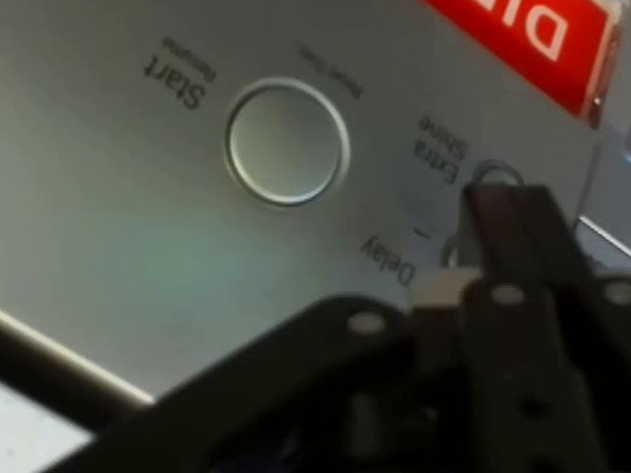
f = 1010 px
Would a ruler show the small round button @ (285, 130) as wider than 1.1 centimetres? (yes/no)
Yes.
